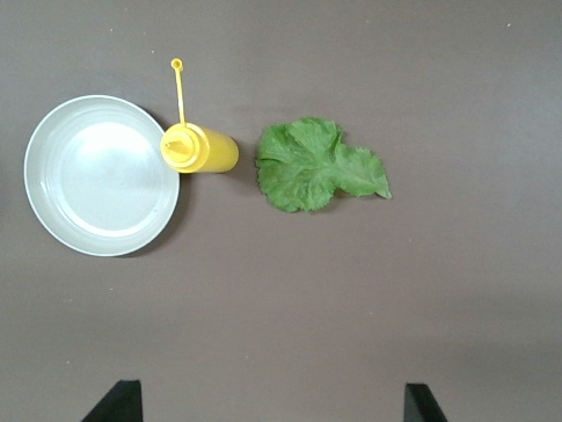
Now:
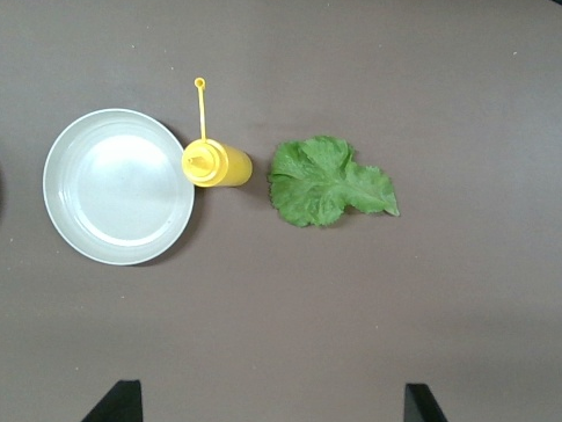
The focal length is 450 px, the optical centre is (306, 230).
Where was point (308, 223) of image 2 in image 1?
[298, 208]
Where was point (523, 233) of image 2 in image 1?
[520, 213]
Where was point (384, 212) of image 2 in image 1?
[375, 195]
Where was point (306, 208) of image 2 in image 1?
[295, 192]
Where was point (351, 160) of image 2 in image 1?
[340, 142]
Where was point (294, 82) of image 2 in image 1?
[280, 63]
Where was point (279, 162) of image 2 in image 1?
[266, 146]
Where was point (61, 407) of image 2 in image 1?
[54, 401]
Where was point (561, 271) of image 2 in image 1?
[560, 252]
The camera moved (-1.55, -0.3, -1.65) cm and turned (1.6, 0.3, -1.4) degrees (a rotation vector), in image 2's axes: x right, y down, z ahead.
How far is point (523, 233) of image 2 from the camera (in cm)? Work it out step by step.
Same point in image 1: (520, 213)
Lens distortion: small
Without the rotation = (520, 213) rotated by (-1.6, -0.3, 1.4) degrees = (517, 231)
Shift in x = 517 - 523 = -6 px, too small to triangulate
Estimated depth ≈ 57.1 cm
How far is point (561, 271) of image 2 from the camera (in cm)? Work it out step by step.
Same point in image 1: (560, 252)
Lens distortion: small
Without the rotation = (560, 252) rotated by (-1.6, -0.3, 1.4) degrees = (557, 271)
Shift in x = 557 - 561 = -4 px, too small to triangulate
Estimated depth ≈ 57.2 cm
